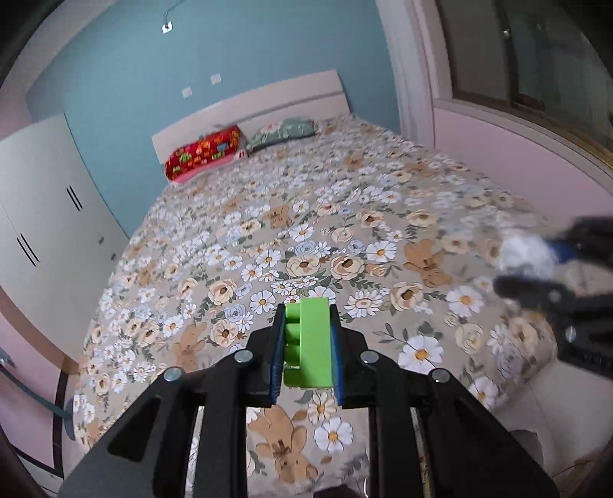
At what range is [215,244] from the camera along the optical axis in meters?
0.806

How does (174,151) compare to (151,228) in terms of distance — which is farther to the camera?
(174,151)

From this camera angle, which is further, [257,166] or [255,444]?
[257,166]

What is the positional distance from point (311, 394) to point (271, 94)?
2.086 metres

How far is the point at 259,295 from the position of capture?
1.849ft

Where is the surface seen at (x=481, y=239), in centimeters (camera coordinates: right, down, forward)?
(45.9, -4.1, 50.4)

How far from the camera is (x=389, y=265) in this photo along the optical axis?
536mm

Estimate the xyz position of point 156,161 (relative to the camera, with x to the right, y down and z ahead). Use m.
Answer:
(-1.457, -0.888, 1.753)

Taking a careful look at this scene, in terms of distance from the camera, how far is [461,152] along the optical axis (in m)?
1.445

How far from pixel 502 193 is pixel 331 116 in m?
1.657

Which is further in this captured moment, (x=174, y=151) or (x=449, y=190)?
(x=174, y=151)

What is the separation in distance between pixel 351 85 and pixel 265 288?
205.6 centimetres

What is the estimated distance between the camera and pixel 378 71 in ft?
5.341

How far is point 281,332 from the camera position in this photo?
97 mm

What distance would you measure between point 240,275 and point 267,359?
0.584 metres

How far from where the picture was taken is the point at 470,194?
0.646 m

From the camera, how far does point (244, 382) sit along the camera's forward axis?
0.226 feet

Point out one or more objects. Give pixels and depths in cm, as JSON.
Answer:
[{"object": "floral quilt", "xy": [344, 237], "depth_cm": 64.9}]
